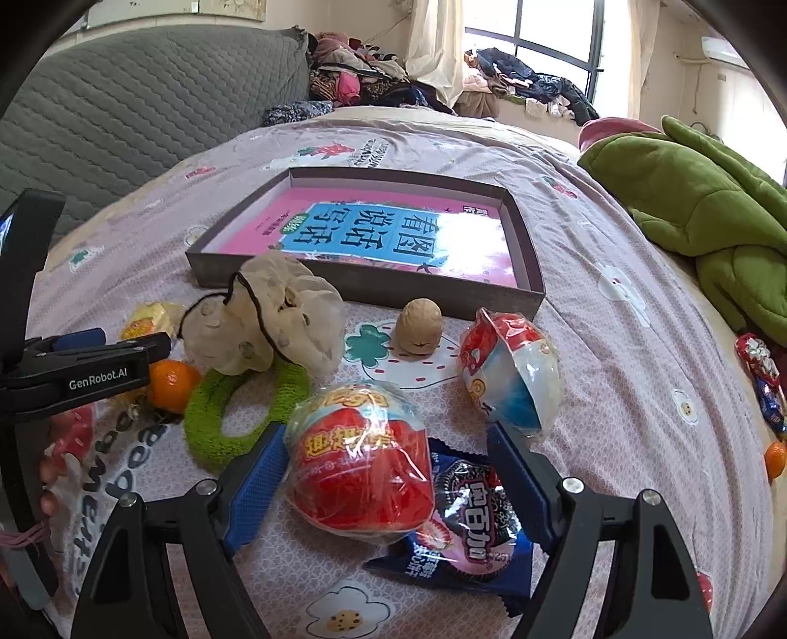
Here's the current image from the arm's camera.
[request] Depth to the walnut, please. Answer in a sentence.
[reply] The distance between the lens and the walnut is 0.172 meters.
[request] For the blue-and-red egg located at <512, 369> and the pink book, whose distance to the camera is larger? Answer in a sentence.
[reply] Depth comparison of the blue-and-red egg located at <512, 369> and the pink book: the farther is the pink book.
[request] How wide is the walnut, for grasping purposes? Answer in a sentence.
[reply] Edge to edge, the walnut spans 0.028 meters.
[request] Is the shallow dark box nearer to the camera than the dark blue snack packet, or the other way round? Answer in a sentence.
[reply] Comparing the dark blue snack packet with the shallow dark box, the nearer to the camera is the dark blue snack packet.
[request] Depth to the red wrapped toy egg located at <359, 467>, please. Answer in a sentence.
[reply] The z-distance from the camera to the red wrapped toy egg located at <359, 467> is 0.083 meters.
